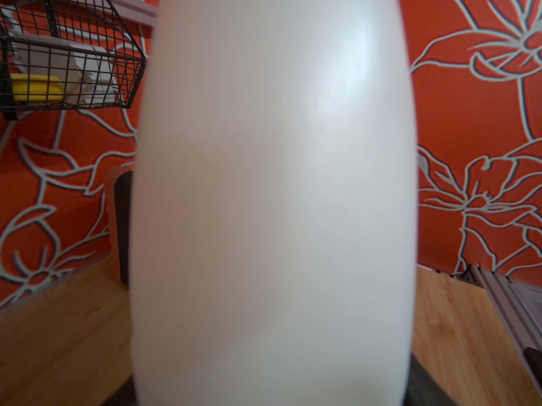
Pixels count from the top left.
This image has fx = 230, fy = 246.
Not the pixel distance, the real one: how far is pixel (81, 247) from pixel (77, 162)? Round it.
0.15 m
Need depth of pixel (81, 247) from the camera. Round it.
0.44 m
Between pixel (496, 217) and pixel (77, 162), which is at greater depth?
Pixel (496, 217)
